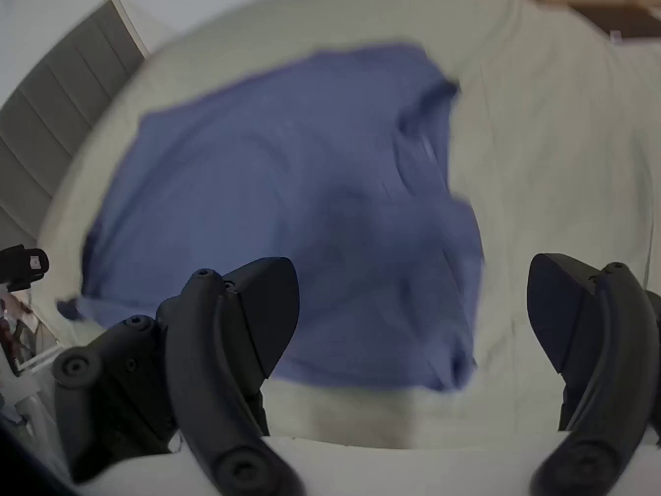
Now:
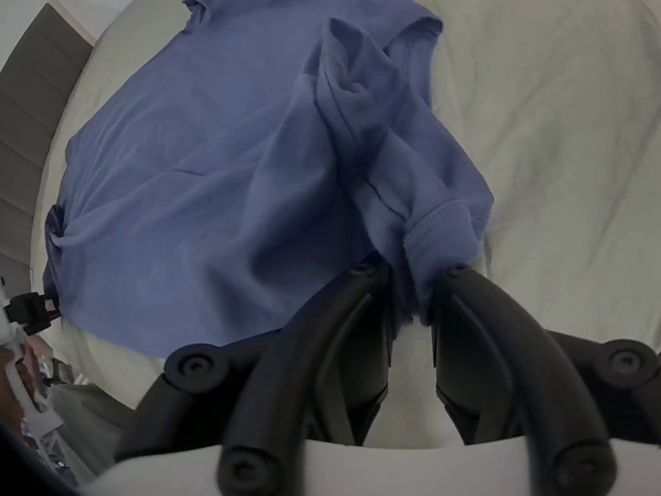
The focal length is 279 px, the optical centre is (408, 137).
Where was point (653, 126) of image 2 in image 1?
[627, 260]
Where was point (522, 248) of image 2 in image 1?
[530, 331]
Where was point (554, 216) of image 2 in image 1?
hidden
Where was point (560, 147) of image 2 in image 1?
hidden
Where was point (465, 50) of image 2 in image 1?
[512, 199]
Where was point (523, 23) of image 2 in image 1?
[553, 180]
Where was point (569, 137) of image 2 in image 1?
hidden
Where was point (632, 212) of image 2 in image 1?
hidden
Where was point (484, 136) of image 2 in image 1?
[517, 261]
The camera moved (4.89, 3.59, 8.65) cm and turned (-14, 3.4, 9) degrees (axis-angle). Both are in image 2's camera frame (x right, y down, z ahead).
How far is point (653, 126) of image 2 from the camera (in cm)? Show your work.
Match in image 1: (627, 260)
Lens distortion: too large to triangulate
Depth ≈ 12.3 cm
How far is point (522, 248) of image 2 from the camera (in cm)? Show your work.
Match in image 1: (530, 331)
Lens distortion: too large to triangulate
Depth ≈ 11.4 cm
